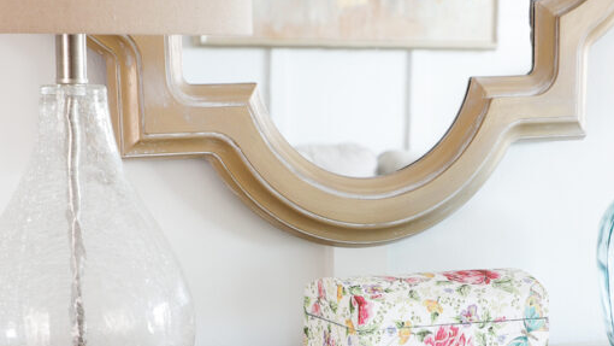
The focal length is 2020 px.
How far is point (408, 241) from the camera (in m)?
2.239
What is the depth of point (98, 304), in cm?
182.3
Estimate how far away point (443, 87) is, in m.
2.182
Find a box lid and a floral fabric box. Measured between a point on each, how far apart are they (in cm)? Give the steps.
Box lid: at (429, 298), depth: about 194.7 cm
Floral fabric box: at (426, 340), depth: about 194.9 cm
Difference in the image plane: about 4.0 cm
Depth difference = 194.9 - 194.7 = 0.2 cm
Distance = sqrt(difference in the image plane^2 + depth difference^2) = sqrt(4.0^2 + 0.2^2) = 4.0 cm
